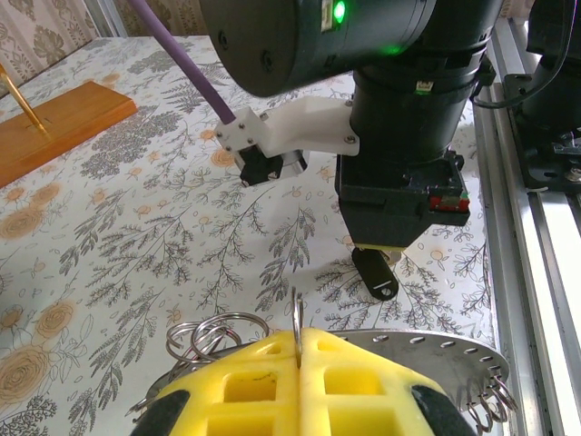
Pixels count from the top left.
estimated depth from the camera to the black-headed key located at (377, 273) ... 10 inches
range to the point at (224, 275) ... 11 inches
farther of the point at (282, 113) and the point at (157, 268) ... The point at (157, 268)
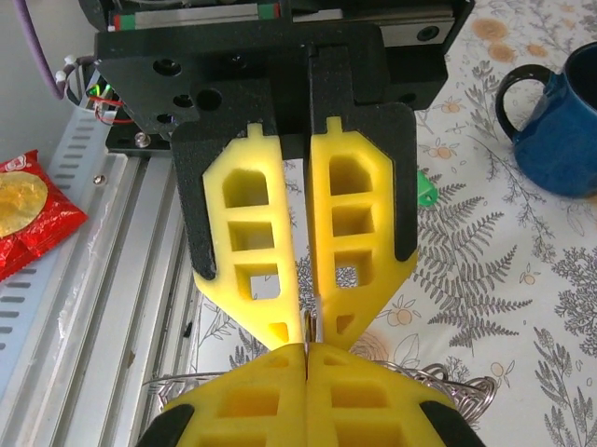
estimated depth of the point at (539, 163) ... 11 inches
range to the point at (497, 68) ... 15 inches
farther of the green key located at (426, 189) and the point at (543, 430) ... The green key located at (426, 189)
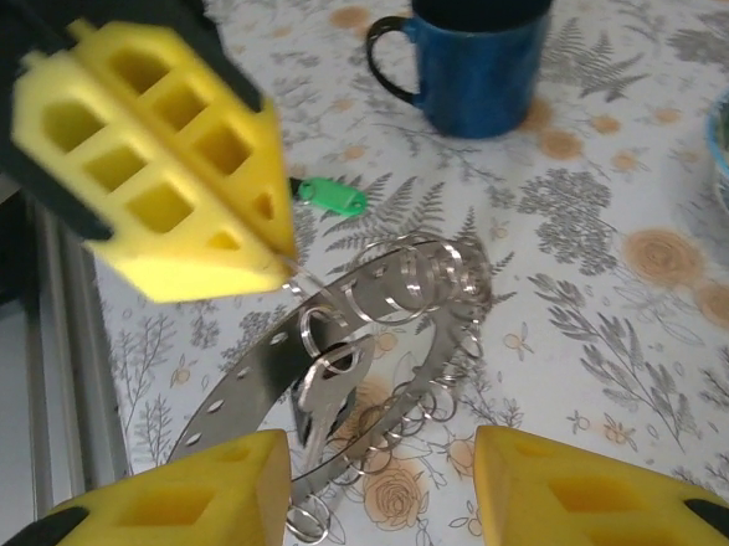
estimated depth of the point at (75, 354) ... 12 inches
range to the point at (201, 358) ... 11 inches
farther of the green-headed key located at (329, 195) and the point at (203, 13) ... The green-headed key located at (329, 195)
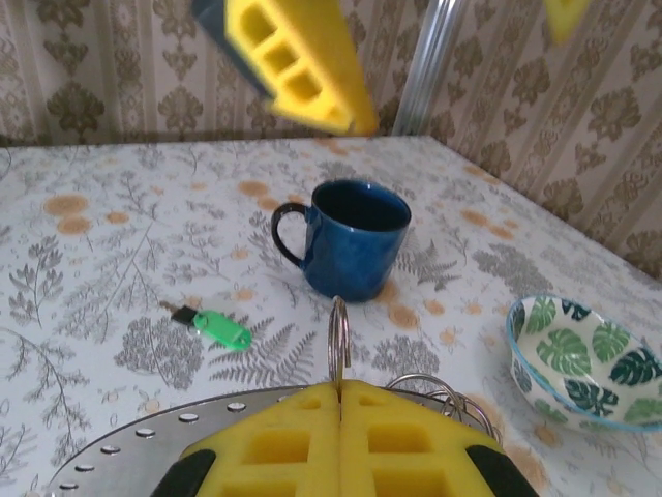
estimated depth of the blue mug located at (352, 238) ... 13 inches
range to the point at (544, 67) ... 24 inches
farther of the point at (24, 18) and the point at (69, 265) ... The point at (24, 18)
